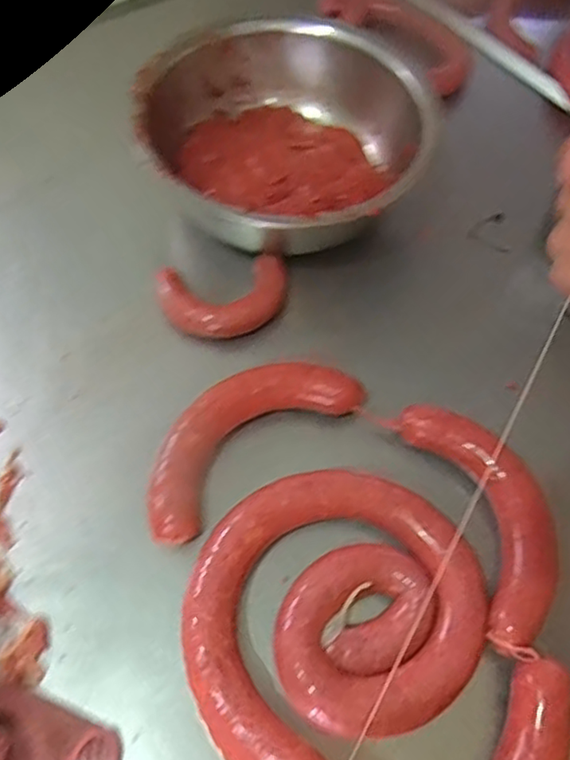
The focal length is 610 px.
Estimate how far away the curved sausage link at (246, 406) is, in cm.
58.4
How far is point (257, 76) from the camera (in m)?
0.65
